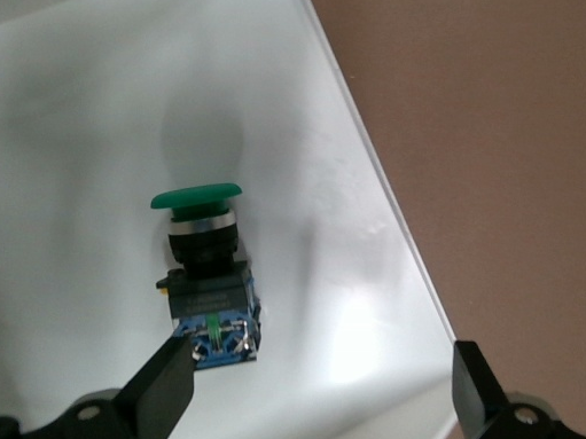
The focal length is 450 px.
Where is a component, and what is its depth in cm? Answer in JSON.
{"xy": [213, 302], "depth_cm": 19.2}
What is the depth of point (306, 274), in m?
0.232
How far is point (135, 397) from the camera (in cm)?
11.4
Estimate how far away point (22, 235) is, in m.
0.215
